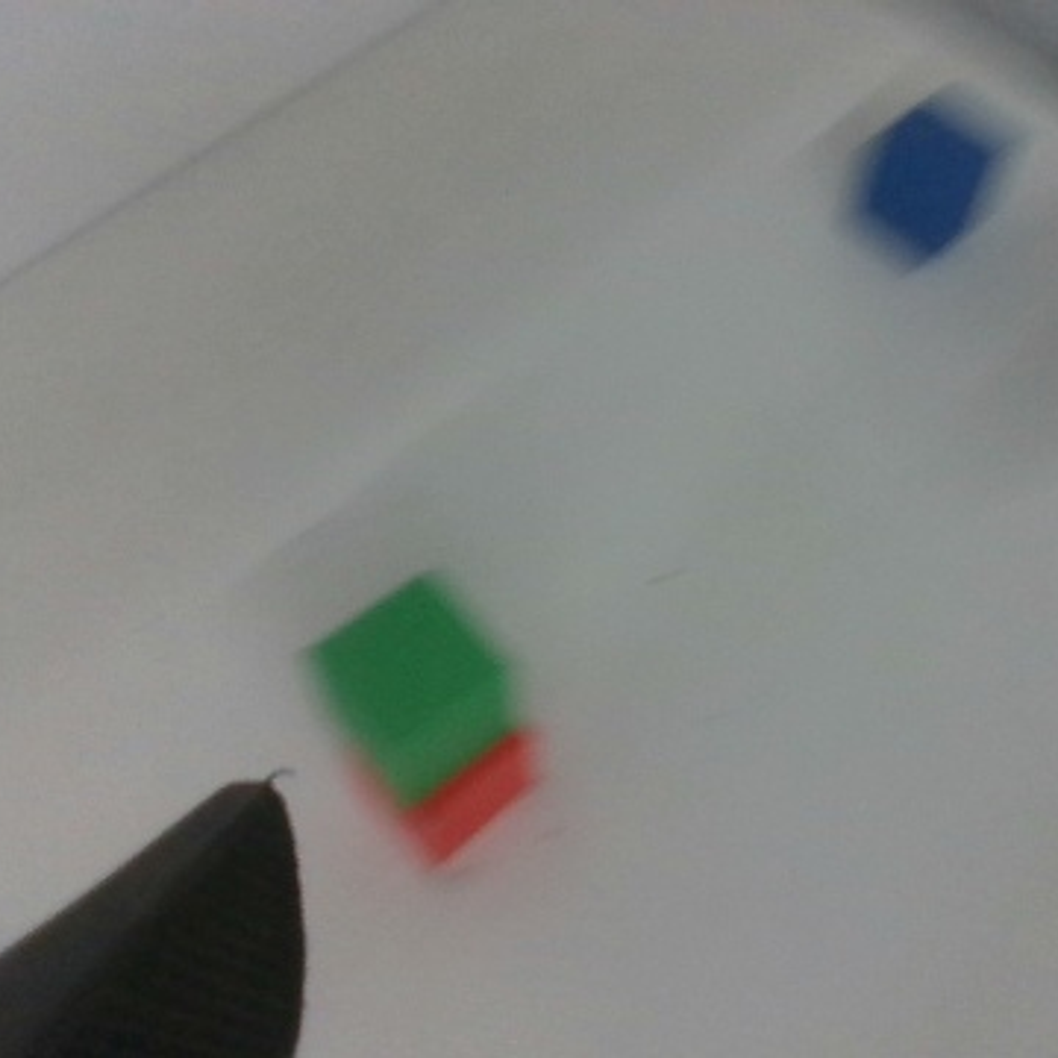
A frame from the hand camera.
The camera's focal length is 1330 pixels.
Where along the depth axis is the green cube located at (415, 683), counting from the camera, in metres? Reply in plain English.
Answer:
In camera coordinates, the green cube located at (415, 683) has a depth of 0.428 metres.
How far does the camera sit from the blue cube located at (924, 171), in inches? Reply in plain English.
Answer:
The depth of the blue cube located at (924, 171) is 25.1 inches.
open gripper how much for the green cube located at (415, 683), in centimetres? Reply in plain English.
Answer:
Width-wise, the green cube located at (415, 683) comes in at 5.0 centimetres.
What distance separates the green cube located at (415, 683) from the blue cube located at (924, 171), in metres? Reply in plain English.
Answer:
A string stretched from the green cube located at (415, 683) to the blue cube located at (924, 171) would measure 0.367 metres.
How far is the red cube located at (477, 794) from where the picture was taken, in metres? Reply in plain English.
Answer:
The red cube located at (477, 794) has a depth from the camera of 0.482 metres.
